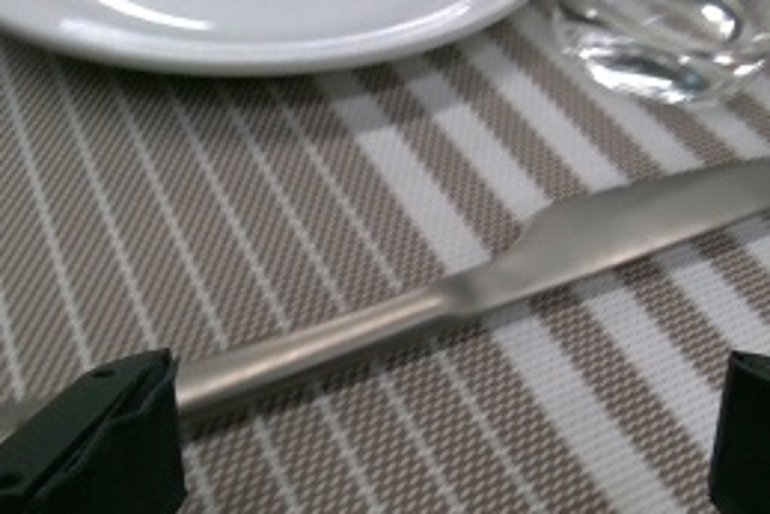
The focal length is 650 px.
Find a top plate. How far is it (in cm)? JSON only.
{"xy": [224, 25], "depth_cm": 18.3}
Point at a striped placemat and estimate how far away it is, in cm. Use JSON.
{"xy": [40, 215], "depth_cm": 14.6}
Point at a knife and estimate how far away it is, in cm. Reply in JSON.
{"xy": [602, 230], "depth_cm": 14.3}
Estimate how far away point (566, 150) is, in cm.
16.7
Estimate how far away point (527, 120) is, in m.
0.173
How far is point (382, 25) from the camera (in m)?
0.183
